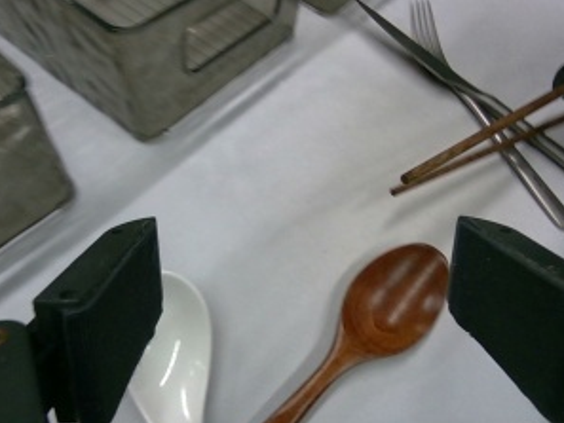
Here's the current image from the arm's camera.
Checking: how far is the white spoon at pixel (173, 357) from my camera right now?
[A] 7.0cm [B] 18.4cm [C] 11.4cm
B

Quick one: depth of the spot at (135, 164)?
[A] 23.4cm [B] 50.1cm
A

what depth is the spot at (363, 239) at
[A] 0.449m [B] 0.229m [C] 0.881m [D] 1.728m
B

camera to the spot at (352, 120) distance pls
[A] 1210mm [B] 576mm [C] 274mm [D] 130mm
C

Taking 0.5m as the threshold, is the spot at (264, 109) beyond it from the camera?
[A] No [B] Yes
A

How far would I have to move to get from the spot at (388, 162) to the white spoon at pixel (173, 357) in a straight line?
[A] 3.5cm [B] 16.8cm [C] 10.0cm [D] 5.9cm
B

